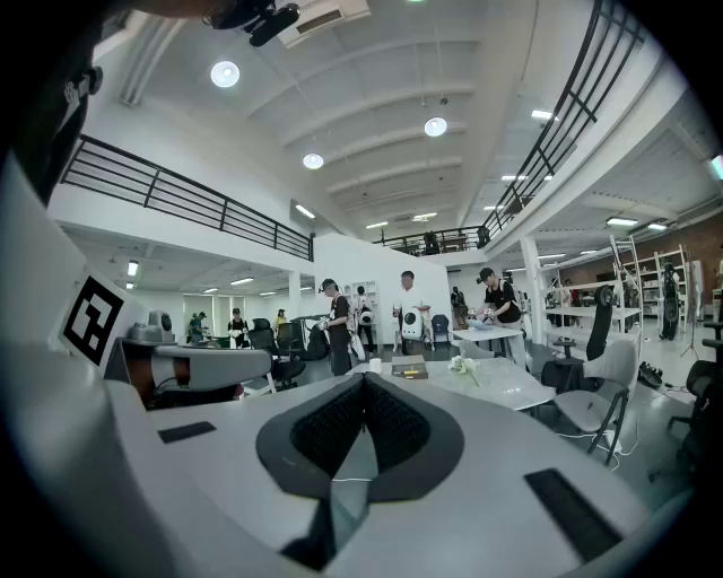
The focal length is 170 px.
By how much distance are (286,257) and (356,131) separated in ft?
14.723

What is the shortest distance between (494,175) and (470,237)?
9.441ft

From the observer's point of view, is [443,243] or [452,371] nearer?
[452,371]

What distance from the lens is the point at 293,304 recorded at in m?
4.573

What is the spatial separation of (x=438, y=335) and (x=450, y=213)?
7637 millimetres

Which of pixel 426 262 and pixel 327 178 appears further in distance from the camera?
pixel 327 178

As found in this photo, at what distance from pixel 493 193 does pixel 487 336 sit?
8148 mm

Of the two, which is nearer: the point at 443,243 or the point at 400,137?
the point at 400,137

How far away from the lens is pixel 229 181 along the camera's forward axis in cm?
293.8

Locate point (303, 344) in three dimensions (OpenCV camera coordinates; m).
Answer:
(-1.491, 1.382, 3.940)

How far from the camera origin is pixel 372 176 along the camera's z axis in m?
6.098

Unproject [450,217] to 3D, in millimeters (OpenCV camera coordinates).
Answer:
(4900, -4073, 8674)

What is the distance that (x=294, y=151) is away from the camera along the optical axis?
4.550 metres

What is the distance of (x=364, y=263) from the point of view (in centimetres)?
489.4

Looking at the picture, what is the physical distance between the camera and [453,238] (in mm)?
6030

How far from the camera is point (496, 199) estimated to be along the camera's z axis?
6.509 meters

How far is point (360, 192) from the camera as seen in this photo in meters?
6.953
